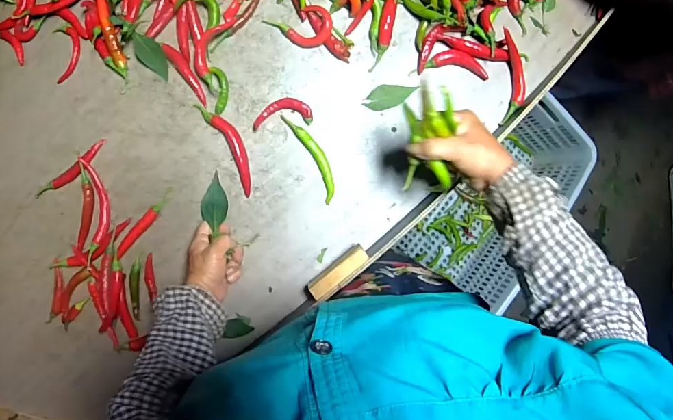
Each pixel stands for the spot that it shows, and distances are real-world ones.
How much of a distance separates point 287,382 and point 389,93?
1.453ft

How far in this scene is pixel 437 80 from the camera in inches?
23.02

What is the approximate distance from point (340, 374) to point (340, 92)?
427 mm

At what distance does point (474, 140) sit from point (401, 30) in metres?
0.252

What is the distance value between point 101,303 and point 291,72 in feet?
1.499

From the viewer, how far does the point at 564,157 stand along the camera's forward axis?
3.920ft

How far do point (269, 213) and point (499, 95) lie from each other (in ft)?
1.278

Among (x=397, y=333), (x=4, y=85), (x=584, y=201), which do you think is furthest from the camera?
(x=584, y=201)

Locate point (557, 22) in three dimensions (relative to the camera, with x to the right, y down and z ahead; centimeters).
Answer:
(37.7, -29.4, 57.9)

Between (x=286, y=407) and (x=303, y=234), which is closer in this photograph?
(x=286, y=407)

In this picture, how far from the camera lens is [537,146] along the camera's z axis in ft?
4.274

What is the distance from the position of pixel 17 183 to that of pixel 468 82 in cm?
75.0

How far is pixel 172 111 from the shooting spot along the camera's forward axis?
577 mm

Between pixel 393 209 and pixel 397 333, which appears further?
pixel 393 209

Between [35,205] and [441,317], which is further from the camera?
[35,205]

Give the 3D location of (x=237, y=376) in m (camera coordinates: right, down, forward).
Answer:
(-0.066, 0.119, 0.275)

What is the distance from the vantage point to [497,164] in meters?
0.422

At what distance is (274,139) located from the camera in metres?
0.584

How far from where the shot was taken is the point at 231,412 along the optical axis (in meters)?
0.247

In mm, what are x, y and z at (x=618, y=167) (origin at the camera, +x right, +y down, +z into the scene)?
(1177, -130, 1456)

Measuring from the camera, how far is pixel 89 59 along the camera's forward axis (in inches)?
21.72

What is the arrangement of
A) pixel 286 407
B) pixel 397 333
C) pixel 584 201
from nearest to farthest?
1. pixel 286 407
2. pixel 397 333
3. pixel 584 201

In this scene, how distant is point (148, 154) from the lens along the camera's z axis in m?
0.564
